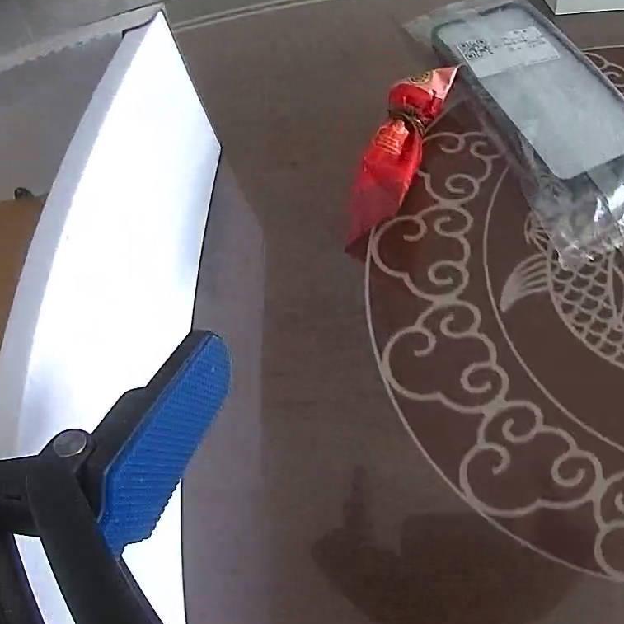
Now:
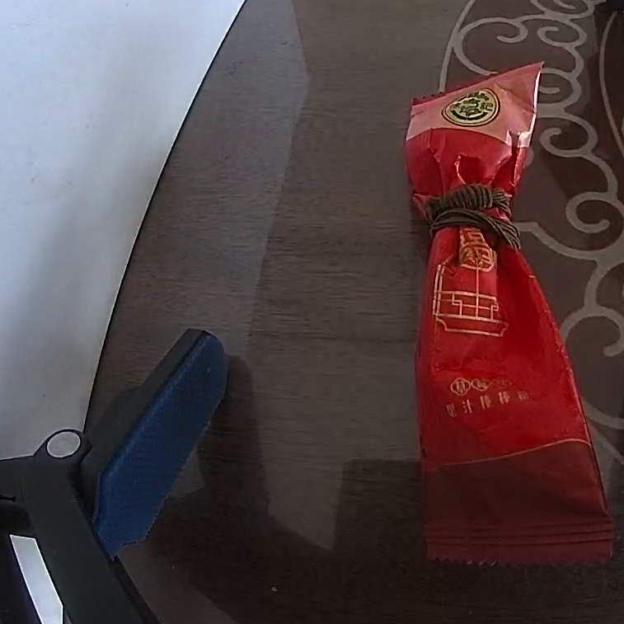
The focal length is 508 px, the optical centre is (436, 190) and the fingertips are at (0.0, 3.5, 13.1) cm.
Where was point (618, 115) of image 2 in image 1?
[497, 293]
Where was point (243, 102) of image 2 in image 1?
[224, 315]
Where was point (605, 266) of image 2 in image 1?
[490, 415]
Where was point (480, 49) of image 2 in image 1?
[391, 249]
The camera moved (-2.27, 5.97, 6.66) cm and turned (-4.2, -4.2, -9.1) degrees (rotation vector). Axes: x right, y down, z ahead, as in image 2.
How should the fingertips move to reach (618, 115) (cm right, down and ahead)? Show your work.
Match in image 1: (497, 293)
Lens distortion: small
Without the rotation = (497, 293) rotated by (4.2, 4.2, 9.1) degrees = (520, 267)
Disparity in y = 267 - 115 = 152 px
Pixels from centre = 267 - 190 = 77 px
Depth = (focal length * move down - pixels from centre * move ahead) / disparity = (508 * 5.97 - 77 * 6.66) / 152 = (3032.76 - 512.82) / 152 = 2519.94 / 152 = 16.6 cm
Right of the camera ≈ 6.3 cm
Down from the camera ≈ -2.6 cm
From the fingertips = (right, down, depth) - fingertips = (6.3, -2.6, 16.6) - (0.0, 3.5, 13.1) = (6.3, -6.1, 3.5) cm
Would the fingertips close on that exact spot? no
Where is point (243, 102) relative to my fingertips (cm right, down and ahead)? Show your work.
Match in image 1: (224, 315)
Lens distortion: too large to triangulate
Depth ≈ 16.4 cm
Right of the camera ≈ -6.6 cm
Down from the camera ≈ -3.0 cm
From the fingertips = (right, down, depth) - fingertips = (-6.6, -3.0, 16.4) - (0.0, 3.5, 13.1) = (-6.6, -6.5, 3.3) cm
Would the fingertips close on that exact spot? no
